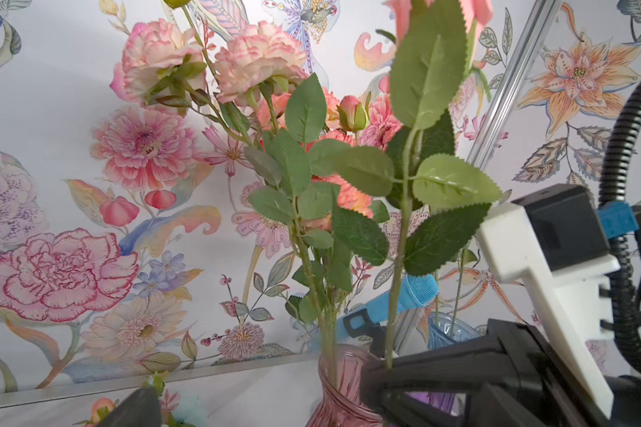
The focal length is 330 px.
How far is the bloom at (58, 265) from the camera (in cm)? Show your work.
True size ~ 11.7 cm
Edge pixels: (54, 235), (67, 321)
Size in pixels = sqrt((67 - 54)**2 + (321 - 235)**2) = 87 px
Distance = focal length * true size / size in pixels = 330 * 11.7 / 87 = 44.4 cm
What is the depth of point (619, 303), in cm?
15.4
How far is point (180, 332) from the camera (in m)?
0.55
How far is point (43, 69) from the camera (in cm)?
34.8
